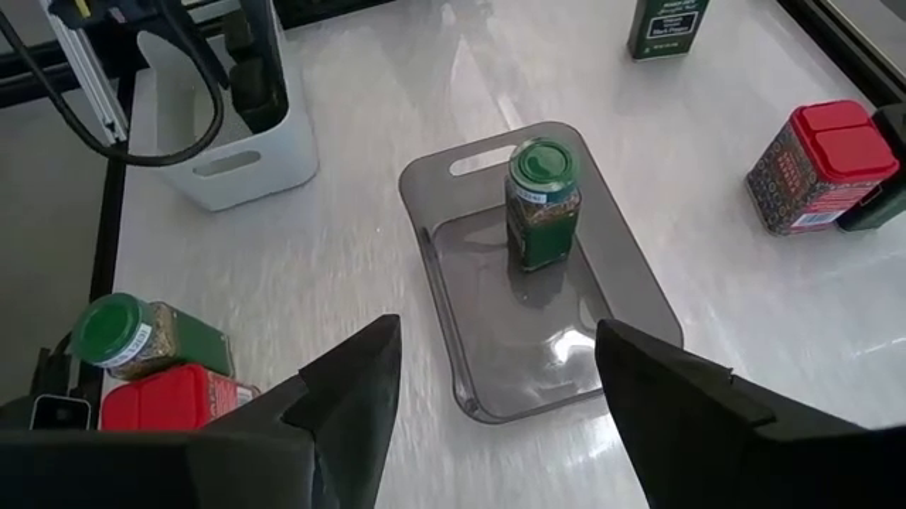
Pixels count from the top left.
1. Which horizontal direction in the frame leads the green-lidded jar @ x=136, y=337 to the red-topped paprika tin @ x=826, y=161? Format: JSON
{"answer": "right"}
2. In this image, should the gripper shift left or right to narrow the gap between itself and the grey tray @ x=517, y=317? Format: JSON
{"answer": "right"}
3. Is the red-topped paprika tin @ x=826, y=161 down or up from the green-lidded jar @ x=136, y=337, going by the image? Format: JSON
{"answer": "up"}
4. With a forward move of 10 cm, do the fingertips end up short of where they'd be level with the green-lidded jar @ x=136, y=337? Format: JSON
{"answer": true}
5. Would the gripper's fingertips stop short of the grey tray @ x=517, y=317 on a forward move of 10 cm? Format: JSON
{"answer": true}
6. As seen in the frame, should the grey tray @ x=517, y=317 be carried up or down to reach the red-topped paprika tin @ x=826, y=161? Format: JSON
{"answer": "up"}
